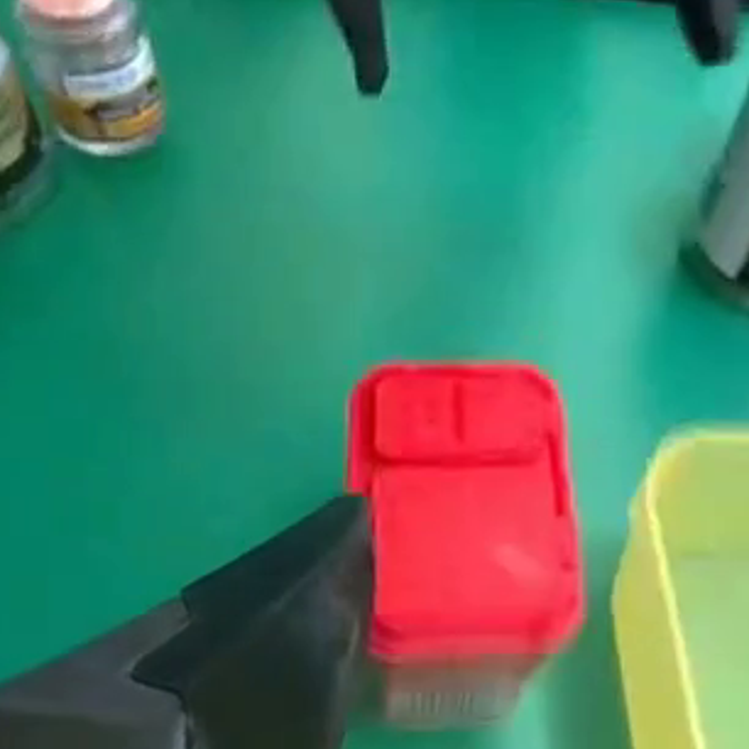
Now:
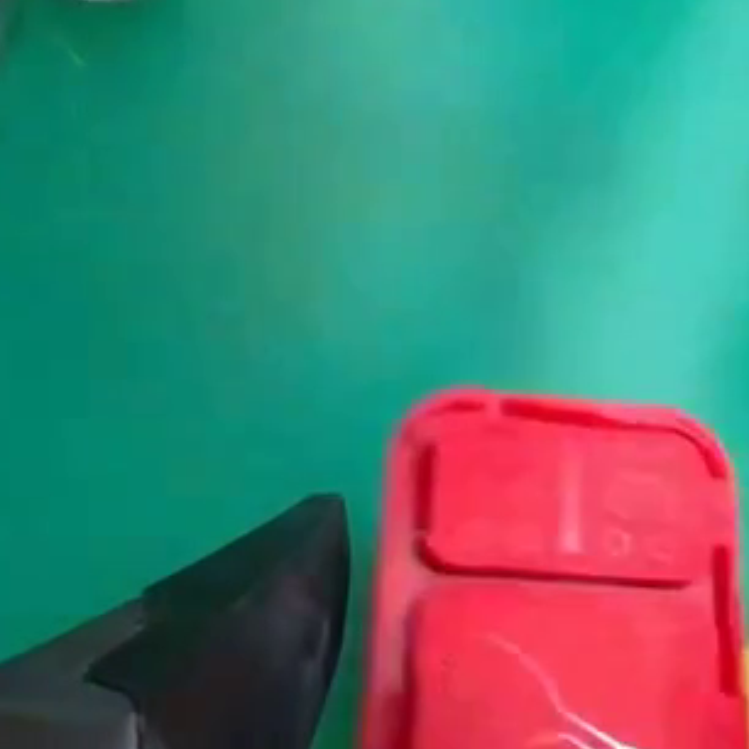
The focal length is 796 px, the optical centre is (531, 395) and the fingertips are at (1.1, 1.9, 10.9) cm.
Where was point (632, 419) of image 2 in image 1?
[493, 371]
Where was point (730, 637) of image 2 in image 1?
[560, 483]
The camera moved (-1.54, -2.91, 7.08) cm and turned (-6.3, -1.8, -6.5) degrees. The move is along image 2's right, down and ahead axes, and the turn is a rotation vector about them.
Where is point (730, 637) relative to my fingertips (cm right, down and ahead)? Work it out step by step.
Match in image 1: (560, 483)
Lens distortion: small
Without the rotation = (560, 483) rotated by (6.3, 1.8, 6.5) degrees = (580, 399)
Disparity in y = 399 - 637 = -238 px
Pixels from centre = 399 - 395 = 4 px
Depth = (focal length * move down - pixels from centre * move ahead) / disparity = (796 * (-2.91) - 4 * 7.08) / (-238) = (-2316.36 - 28.32) / (-238) = -2344.68 / (-238) = 9.9 cm
Right of the camera = (x - centre x) * depth / focal length = (730 - 531) * 9.9 / 796 = 2.5 cm
Down from the camera = (y - centre y) * depth / focal length = (637 - 395) * 9.9 / 796 = 3.0 cm
From the fingertips = (right, down, depth) - fingertips = (2.5, 3.0, 9.9) - (1.1, 1.9, 10.9) = (1.4, 1.1, -1.0) cm
Between the fingers? yes
